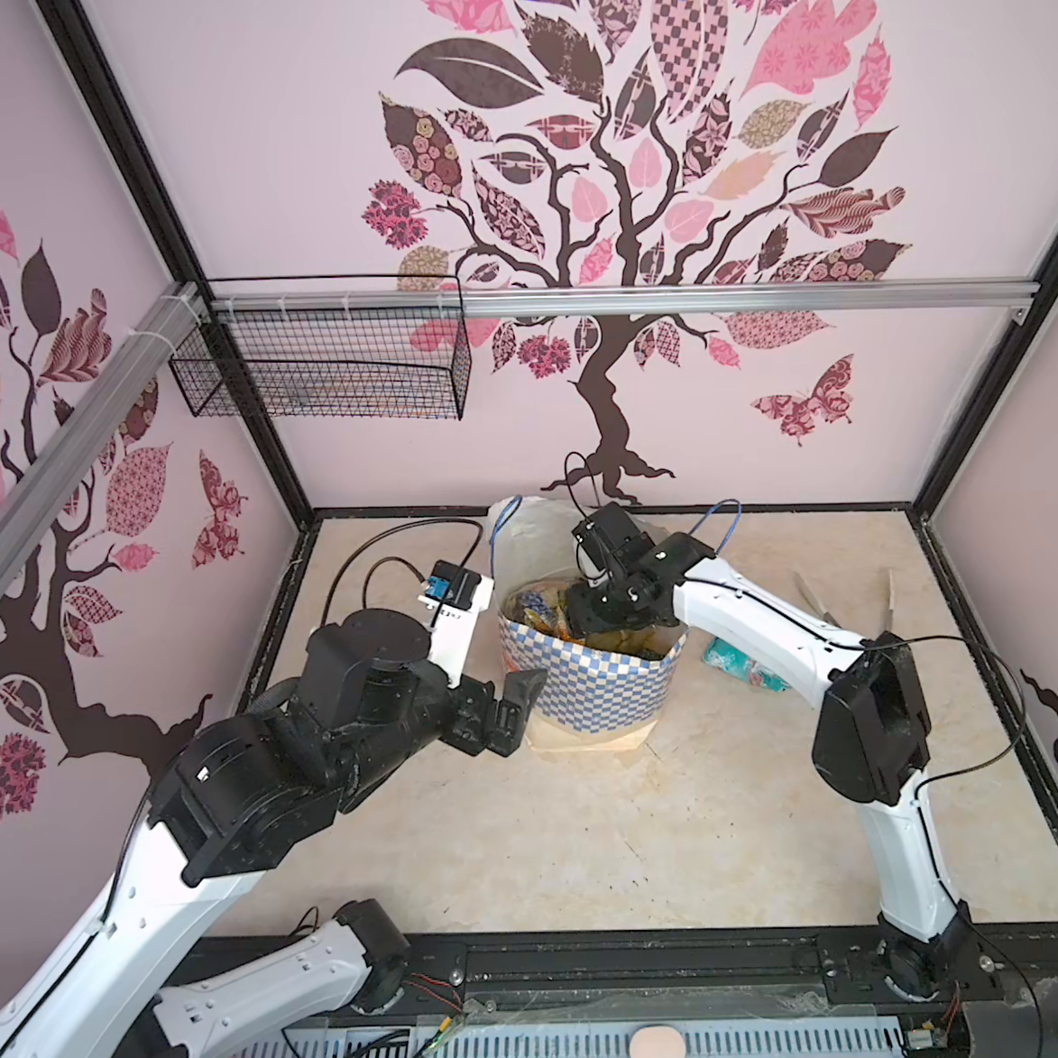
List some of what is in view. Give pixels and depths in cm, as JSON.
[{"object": "black base rail", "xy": [996, 1016], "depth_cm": 74.0}]
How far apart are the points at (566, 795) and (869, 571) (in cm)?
65.3
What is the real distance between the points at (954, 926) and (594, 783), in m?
0.444
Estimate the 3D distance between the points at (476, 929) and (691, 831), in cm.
29.6
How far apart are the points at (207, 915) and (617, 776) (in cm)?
59.5
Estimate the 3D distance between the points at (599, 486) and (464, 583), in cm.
77.8
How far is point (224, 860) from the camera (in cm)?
36.6
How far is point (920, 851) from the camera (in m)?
0.604
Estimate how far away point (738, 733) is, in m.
0.957
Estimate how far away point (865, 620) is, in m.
1.067
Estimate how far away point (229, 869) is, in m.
0.375
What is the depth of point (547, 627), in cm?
90.8
